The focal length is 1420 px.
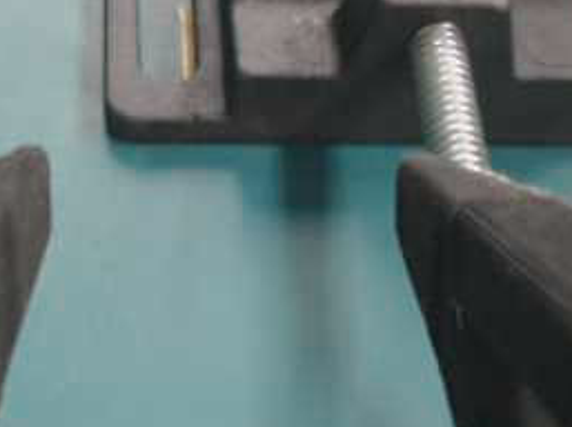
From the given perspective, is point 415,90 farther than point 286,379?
Yes

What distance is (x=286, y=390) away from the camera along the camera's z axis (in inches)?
13.30

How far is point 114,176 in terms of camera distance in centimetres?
36.9

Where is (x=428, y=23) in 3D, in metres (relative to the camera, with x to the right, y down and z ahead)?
(0.034, -0.046, 0.344)

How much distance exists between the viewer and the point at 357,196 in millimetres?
375

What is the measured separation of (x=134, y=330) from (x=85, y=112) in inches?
2.76

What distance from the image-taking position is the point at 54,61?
0.39 metres

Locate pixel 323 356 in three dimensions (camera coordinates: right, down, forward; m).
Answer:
(0.009, 0.034, 0.344)

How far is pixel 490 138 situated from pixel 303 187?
0.177ft

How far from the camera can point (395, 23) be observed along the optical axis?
343 mm

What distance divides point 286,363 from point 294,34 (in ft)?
0.28

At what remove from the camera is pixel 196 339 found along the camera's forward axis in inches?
13.49

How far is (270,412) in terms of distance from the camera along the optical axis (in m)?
0.33

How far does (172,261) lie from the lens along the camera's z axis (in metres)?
0.36

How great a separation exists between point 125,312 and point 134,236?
2.3 centimetres

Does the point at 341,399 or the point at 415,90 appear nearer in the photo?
the point at 341,399

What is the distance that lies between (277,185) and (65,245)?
0.06 metres

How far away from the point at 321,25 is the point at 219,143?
4.2 cm

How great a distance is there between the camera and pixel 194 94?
375 millimetres

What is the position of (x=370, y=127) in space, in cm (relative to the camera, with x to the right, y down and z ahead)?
(2.3, -2.3, 38.0)
